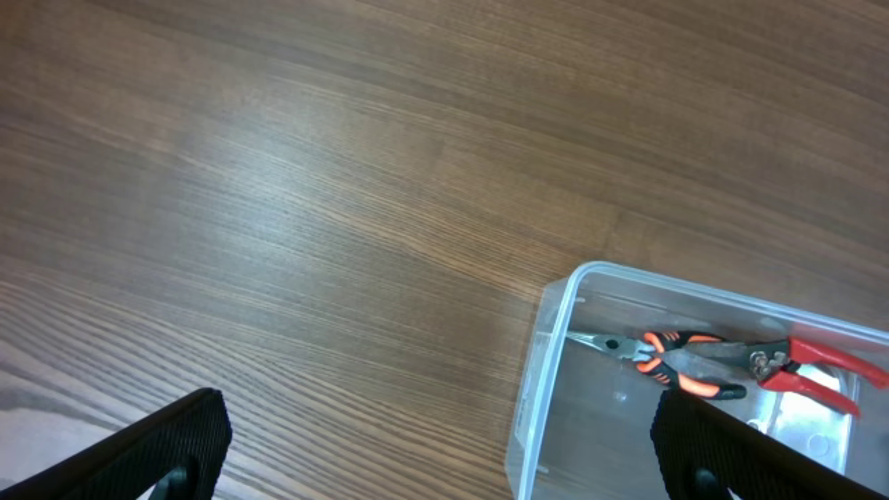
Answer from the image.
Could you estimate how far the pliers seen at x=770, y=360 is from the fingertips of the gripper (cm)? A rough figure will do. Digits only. 37
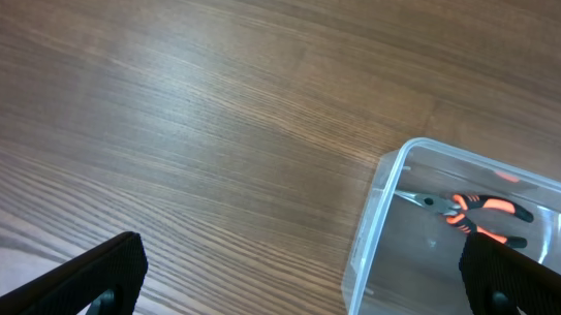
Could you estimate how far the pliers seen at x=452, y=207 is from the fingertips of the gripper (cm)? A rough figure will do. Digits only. 33
